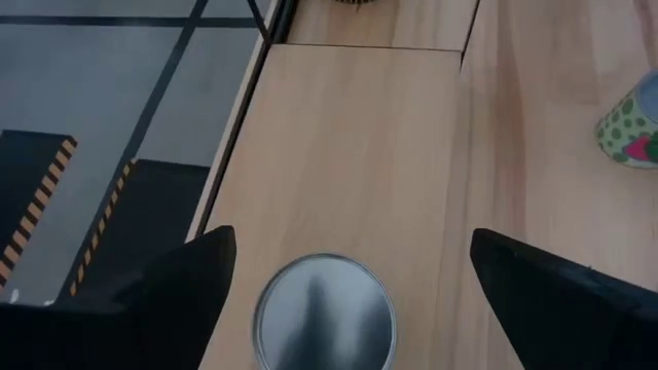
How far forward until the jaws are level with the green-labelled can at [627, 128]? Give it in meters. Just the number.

0.173

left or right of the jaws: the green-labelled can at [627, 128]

right

